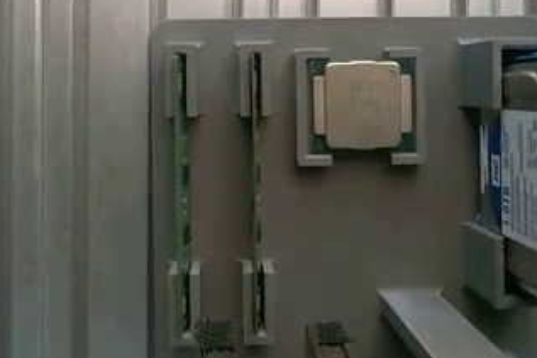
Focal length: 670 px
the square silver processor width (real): 4 centimetres
